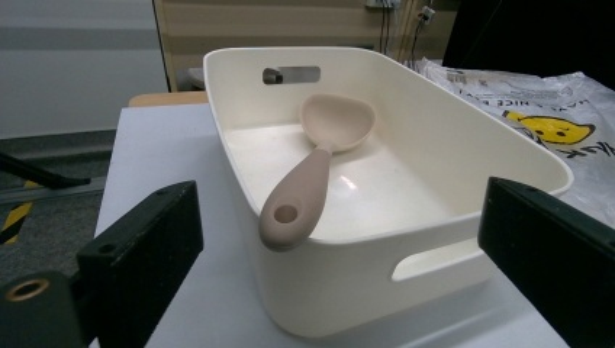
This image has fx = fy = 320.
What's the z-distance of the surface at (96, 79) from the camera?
approx. 1.271 meters
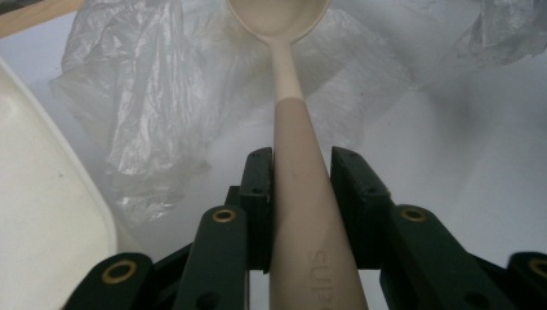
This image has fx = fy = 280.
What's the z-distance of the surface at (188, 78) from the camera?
approx. 0.267 meters
